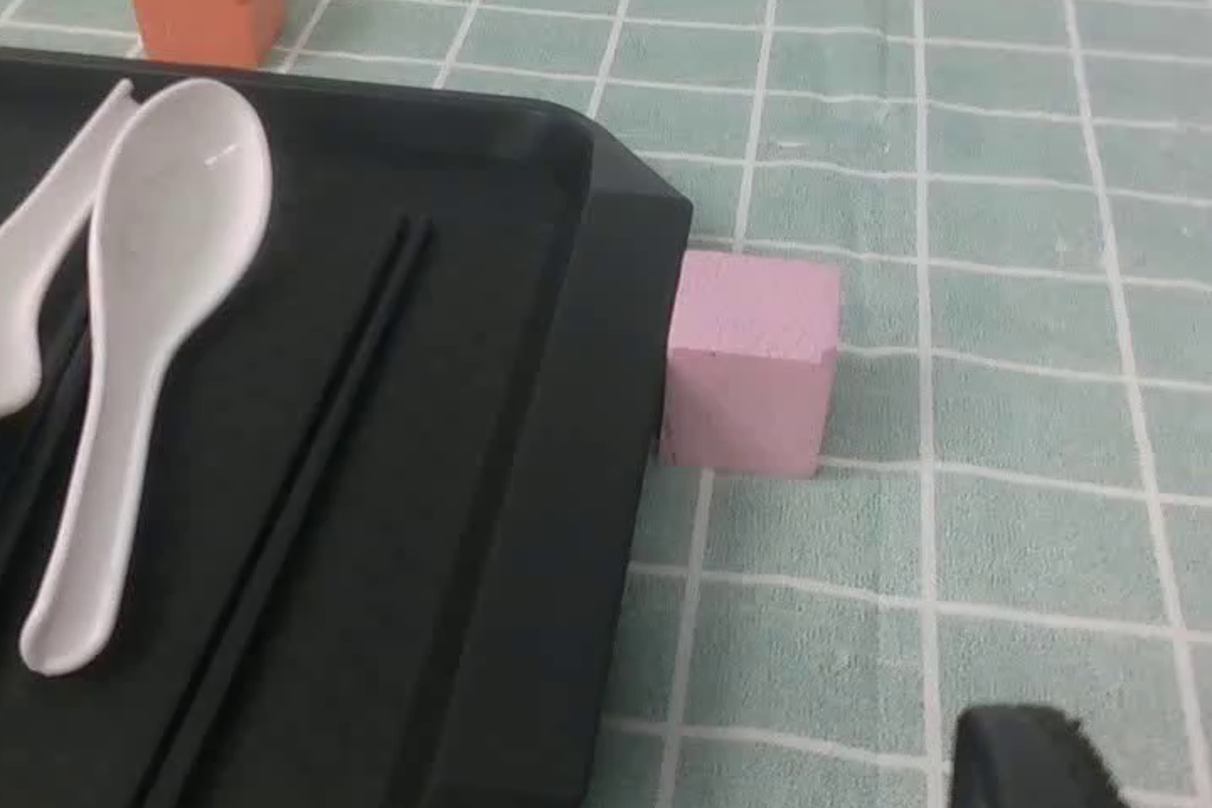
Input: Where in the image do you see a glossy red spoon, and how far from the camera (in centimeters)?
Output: I can't see the glossy red spoon here.
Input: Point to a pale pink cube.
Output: x=751, y=359
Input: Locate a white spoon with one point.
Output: x=135, y=324
